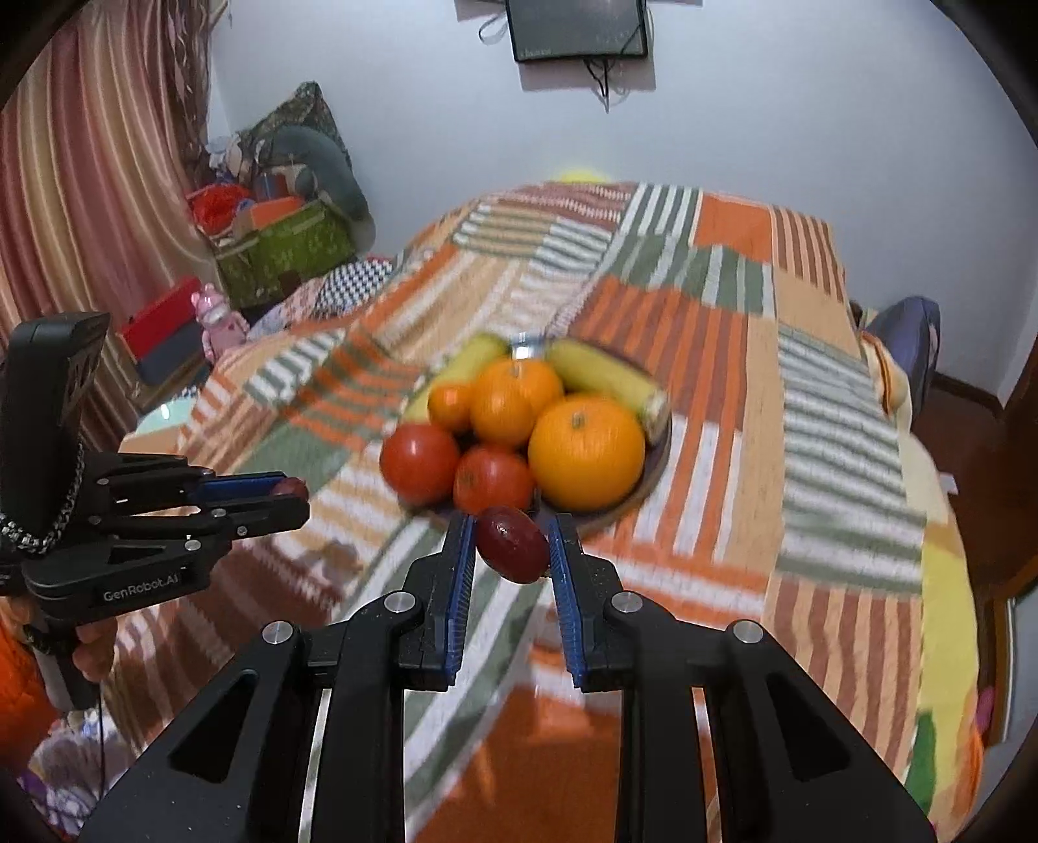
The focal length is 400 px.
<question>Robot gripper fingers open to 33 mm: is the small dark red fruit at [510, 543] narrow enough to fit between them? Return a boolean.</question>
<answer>true</answer>
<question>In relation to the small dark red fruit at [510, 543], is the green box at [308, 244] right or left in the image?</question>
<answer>left</answer>
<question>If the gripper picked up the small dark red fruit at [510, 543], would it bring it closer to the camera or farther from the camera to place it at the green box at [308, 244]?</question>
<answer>farther</answer>
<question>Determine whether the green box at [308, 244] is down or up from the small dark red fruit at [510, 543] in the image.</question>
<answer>up</answer>
